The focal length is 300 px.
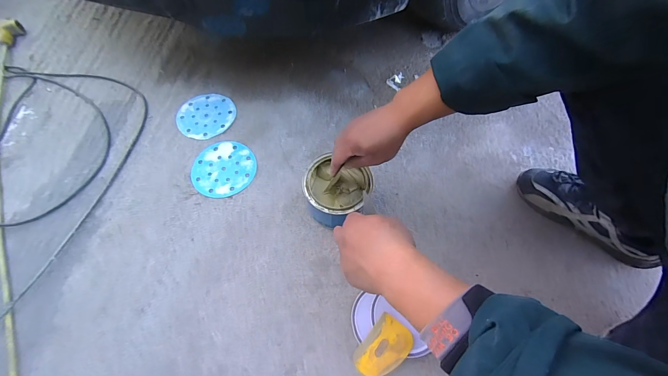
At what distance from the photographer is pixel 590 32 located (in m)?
0.291

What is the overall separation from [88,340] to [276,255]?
356 millimetres

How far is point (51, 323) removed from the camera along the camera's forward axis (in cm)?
54.5

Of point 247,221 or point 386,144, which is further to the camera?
point 247,221

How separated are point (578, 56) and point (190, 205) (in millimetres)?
683

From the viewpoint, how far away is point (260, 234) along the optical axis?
2.011 ft

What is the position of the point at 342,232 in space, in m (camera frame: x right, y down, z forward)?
(0.011, 0.055, 0.372)

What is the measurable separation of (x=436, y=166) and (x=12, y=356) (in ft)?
2.879

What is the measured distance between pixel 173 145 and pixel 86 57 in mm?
454

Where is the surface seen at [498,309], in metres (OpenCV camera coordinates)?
(0.130, 0.096, 0.235)

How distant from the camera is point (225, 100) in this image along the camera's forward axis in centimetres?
77.8

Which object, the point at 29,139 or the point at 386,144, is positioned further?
the point at 29,139

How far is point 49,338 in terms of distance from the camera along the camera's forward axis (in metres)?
0.535

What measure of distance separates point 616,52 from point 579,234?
443 millimetres

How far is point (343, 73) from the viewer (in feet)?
2.715

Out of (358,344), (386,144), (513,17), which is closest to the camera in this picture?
(513,17)

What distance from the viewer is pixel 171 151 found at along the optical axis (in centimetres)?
71.8

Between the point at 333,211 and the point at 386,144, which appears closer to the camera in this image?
the point at 386,144

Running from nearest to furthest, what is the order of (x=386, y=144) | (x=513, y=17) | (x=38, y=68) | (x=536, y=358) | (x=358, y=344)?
(x=536, y=358)
(x=513, y=17)
(x=386, y=144)
(x=358, y=344)
(x=38, y=68)

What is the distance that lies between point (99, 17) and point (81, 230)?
0.739 metres

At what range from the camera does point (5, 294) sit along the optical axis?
0.562 metres

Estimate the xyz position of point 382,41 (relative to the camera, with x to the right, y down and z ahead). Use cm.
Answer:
(14.2, -43.0, 87.7)

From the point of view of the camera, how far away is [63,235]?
2.040 ft
